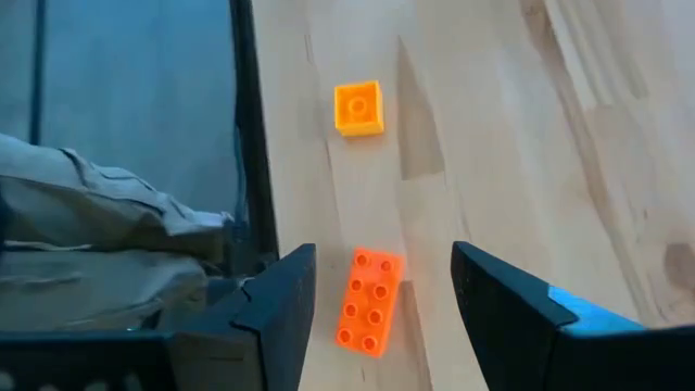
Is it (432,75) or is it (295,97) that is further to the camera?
(295,97)

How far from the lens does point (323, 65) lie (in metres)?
0.282

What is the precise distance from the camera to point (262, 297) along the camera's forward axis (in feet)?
0.231

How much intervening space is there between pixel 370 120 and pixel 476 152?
0.246ft

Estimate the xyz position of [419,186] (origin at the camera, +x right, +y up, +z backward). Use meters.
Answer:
(0.046, 0.007, -0.244)

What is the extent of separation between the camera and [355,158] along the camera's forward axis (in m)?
0.260

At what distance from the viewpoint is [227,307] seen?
2.63 inches

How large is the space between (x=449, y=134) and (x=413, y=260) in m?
0.091

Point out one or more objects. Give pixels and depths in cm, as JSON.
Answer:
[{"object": "long orange block", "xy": [368, 301], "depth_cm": 21.8}, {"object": "small orange block", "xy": [358, 109], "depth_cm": 24.5}]

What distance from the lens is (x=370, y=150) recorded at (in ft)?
0.847

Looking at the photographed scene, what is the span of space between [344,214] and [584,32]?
206 mm

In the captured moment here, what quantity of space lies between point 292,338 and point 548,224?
19.7 cm

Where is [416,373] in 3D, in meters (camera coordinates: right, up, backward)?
(0.040, -0.112, -0.223)

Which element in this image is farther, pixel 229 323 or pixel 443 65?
pixel 443 65

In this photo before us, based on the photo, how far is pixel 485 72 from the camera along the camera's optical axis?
9.75 inches

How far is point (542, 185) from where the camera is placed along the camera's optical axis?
0.739ft

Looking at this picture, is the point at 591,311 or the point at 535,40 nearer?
the point at 591,311

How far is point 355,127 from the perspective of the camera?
243 mm
